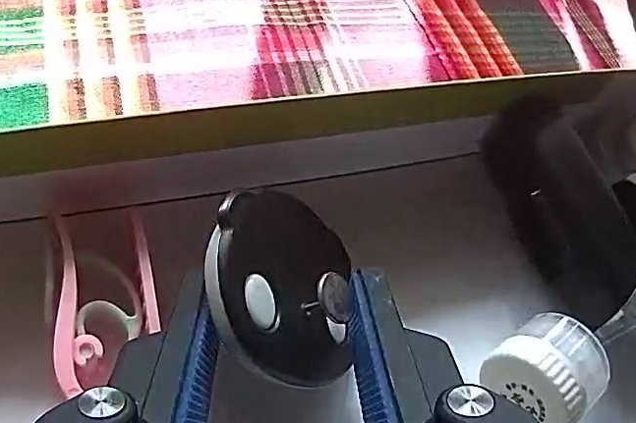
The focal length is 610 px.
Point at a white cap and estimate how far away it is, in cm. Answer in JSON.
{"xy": [551, 366], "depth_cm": 11.2}
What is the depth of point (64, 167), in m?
0.122
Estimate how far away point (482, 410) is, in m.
0.076
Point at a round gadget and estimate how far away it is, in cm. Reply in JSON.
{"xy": [278, 269], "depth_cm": 11.3}
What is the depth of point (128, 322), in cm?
11.3
